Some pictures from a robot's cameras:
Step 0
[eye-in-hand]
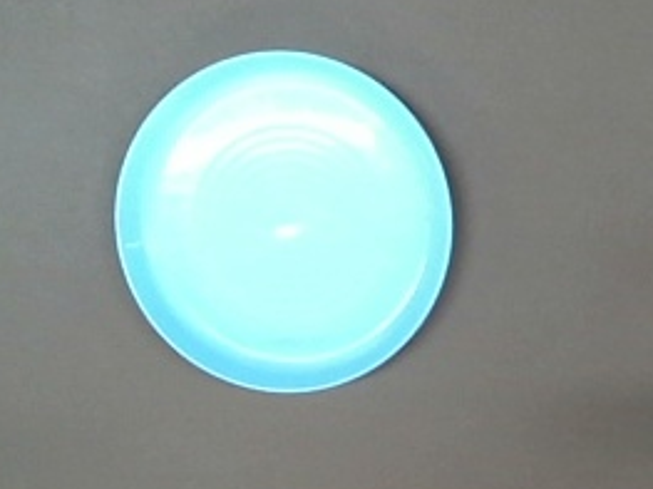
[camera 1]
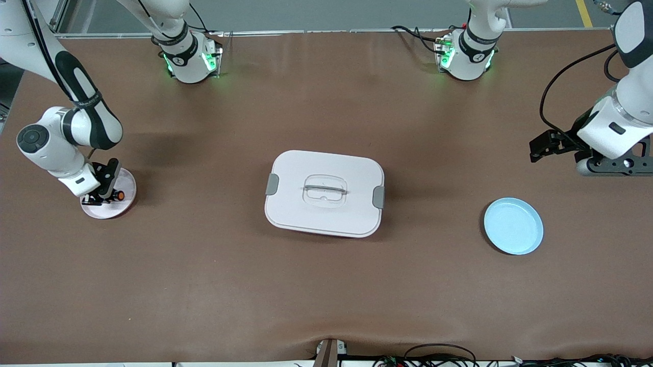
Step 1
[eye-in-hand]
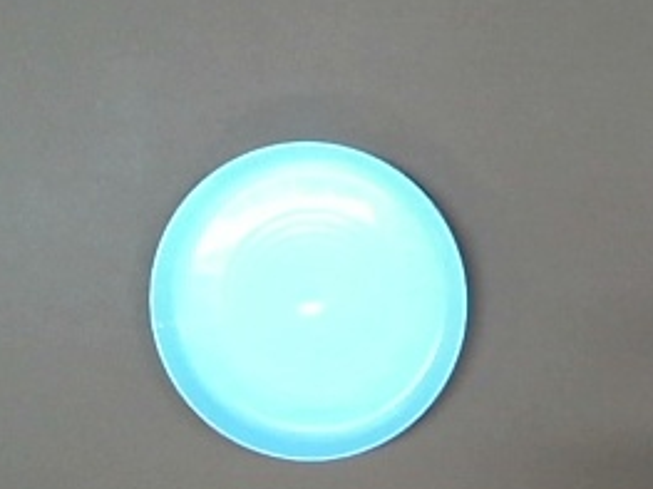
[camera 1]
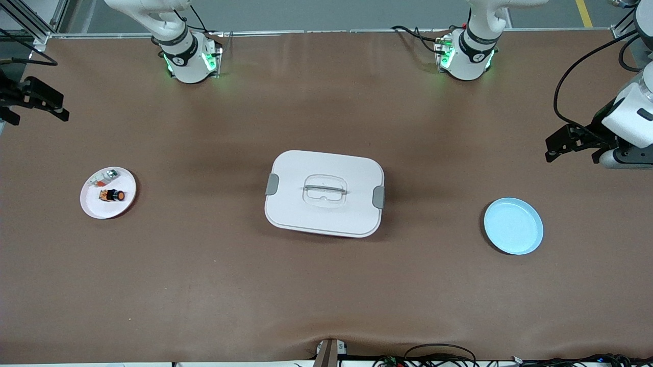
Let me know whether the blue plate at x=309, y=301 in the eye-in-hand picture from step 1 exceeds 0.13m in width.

Yes.

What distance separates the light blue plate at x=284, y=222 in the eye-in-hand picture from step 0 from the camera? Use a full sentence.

The light blue plate at x=284, y=222 in the eye-in-hand picture from step 0 appears at a camera distance of 0.534m.

